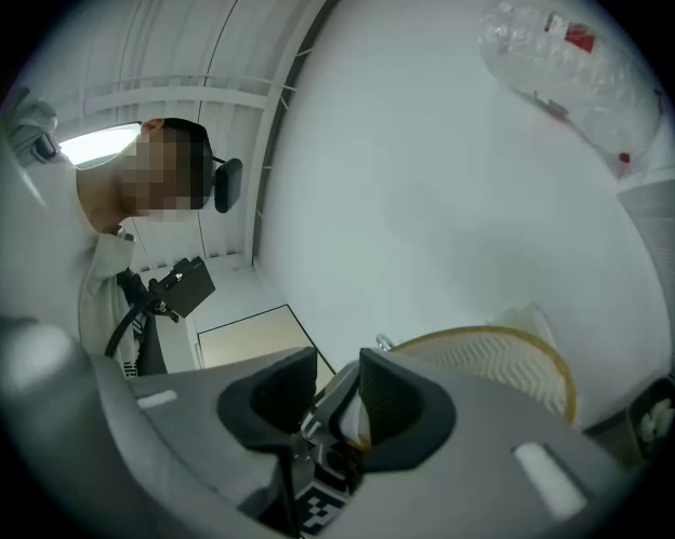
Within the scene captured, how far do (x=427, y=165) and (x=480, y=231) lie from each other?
0.903 ft

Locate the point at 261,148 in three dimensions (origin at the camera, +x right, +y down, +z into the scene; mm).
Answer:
(-680, -1076, 1177)

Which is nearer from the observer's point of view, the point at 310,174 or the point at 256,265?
the point at 310,174

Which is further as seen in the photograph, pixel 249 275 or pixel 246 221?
pixel 249 275

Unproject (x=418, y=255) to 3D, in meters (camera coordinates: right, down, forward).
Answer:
(0.293, -0.051, 0.558)

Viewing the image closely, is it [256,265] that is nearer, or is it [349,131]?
[349,131]

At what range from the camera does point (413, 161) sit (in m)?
0.483

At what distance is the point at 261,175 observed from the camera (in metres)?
1.416

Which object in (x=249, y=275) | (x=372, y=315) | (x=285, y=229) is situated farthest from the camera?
(x=249, y=275)

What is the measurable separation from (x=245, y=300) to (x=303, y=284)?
106.0 cm

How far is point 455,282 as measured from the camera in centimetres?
46.9

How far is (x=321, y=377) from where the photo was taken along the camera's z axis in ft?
3.786

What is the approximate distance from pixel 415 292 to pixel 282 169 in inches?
52.70

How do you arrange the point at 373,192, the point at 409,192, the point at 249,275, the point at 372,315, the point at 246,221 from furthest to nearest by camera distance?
the point at 249,275, the point at 246,221, the point at 372,315, the point at 373,192, the point at 409,192

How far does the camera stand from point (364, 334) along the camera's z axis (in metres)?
0.859

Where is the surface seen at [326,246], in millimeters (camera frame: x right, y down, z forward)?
(-67, -134, 956)

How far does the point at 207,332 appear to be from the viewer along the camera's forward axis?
1200 mm

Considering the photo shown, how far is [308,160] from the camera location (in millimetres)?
919

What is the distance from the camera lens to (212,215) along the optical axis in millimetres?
1537

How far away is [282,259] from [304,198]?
669 millimetres

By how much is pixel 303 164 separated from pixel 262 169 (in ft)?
2.257

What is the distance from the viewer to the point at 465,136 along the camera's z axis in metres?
0.332

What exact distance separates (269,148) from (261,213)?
0.724 meters
